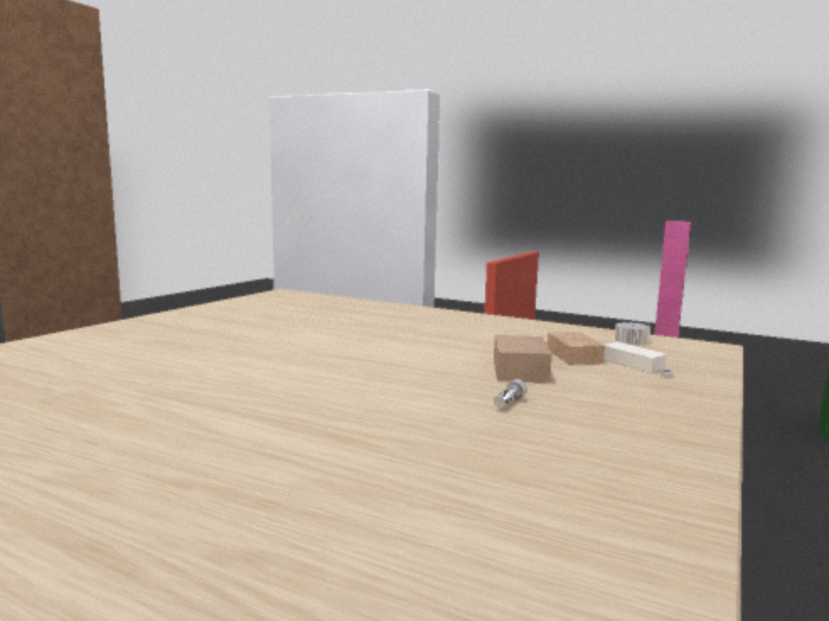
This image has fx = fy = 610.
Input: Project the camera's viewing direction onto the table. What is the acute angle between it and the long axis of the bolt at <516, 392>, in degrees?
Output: 32
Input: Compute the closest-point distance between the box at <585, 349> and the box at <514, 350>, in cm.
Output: 3.0
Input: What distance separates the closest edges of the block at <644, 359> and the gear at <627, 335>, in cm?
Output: 7.2
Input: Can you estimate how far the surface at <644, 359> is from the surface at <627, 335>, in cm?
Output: 12.8
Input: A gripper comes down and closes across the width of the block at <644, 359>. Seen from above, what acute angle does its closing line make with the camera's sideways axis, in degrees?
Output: 37
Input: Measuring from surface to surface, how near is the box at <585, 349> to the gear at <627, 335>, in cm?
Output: 7.6
